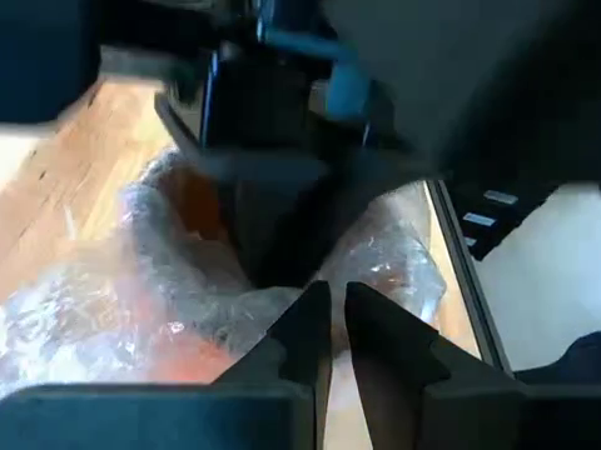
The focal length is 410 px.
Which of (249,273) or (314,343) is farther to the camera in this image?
(249,273)

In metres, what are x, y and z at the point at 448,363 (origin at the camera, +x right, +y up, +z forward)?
(0.023, -0.022, 0.063)

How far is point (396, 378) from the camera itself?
6.7 cm

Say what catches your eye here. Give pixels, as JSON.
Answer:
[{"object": "bubble wrap", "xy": [329, 274]}]

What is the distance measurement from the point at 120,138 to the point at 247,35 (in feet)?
0.694

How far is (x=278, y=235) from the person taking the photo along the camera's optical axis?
0.121m

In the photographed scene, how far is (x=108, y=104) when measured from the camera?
28.1 cm

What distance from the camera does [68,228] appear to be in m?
0.210

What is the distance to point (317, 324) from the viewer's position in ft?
0.257

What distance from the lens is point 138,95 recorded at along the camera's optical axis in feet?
0.976

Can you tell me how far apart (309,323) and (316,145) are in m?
0.041

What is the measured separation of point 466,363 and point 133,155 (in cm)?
24.4

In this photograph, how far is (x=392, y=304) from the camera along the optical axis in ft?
0.294

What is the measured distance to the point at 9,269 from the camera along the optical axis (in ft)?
0.613

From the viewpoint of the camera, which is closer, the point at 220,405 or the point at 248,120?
the point at 220,405

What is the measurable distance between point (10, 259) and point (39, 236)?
1.7 cm

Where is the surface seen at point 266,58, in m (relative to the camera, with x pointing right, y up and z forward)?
(-0.007, 0.034, 0.082)

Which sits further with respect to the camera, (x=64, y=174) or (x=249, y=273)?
(x=64, y=174)
